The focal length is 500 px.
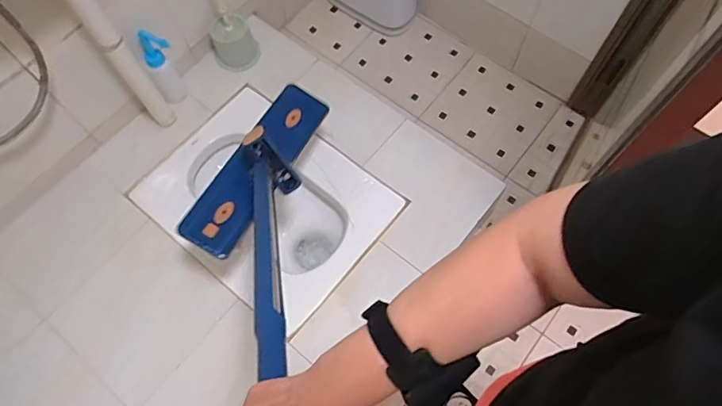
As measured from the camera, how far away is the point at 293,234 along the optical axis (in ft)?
4.29

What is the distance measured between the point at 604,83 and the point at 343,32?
0.79 meters

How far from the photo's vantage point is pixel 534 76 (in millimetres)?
1476

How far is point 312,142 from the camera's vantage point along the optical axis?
1.27 m

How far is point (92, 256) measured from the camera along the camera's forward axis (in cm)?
115.8

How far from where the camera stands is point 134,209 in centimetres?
119.1

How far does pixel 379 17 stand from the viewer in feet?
5.25

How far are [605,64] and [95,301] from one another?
4.324 feet

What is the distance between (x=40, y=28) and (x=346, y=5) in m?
0.92

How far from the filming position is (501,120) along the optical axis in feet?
4.74

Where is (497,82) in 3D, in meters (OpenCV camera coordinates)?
(0.408, -0.358, 1.498)

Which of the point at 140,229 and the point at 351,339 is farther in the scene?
the point at 140,229

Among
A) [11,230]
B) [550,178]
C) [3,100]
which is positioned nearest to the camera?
[3,100]

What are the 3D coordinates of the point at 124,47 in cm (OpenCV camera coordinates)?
(-50.1, -32.8, 106.3)

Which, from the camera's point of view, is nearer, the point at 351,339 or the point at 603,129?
the point at 351,339

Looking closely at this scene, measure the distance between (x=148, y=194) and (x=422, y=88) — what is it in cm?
82.5

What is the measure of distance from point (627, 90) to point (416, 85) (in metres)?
0.57

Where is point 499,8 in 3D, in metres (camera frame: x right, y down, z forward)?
(0.382, -0.537, 1.386)

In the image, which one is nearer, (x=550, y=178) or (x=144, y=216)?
(x=144, y=216)

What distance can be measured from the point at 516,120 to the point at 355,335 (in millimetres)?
1182

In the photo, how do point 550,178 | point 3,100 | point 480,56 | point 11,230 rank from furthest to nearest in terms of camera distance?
point 480,56, point 550,178, point 11,230, point 3,100

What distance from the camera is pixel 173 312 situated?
3.616ft

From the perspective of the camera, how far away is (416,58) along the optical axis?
5.102 ft
